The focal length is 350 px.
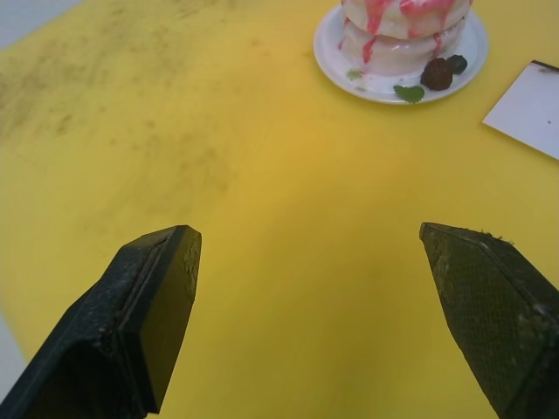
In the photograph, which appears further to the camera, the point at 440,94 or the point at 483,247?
the point at 440,94

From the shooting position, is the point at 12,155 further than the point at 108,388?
Yes

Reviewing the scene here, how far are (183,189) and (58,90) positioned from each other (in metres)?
0.160

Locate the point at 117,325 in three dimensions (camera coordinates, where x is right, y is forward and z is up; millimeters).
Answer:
(-28, 58, -19)

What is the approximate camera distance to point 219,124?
24.2 centimetres

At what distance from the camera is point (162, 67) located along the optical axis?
277 mm

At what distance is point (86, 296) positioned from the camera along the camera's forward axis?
65 mm

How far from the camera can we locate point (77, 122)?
0.262 meters

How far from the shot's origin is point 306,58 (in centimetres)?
25.8

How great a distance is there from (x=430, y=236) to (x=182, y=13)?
0.307 meters

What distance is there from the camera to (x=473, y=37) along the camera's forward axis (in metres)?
0.231

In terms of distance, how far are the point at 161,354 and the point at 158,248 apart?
22 millimetres

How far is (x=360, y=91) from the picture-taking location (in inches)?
8.75

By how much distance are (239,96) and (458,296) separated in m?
0.211

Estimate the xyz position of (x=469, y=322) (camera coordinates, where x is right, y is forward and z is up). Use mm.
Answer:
(43, 78, -25)

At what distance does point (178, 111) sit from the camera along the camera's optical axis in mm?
253

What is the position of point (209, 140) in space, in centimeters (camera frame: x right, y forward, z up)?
(-5.0, 23.7, 4.9)

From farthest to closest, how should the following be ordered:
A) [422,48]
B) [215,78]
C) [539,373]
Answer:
[215,78], [422,48], [539,373]

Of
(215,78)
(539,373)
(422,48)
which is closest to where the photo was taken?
(539,373)

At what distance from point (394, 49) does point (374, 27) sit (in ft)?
0.064

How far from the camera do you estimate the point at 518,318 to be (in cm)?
6.2

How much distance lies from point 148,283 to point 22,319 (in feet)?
0.635
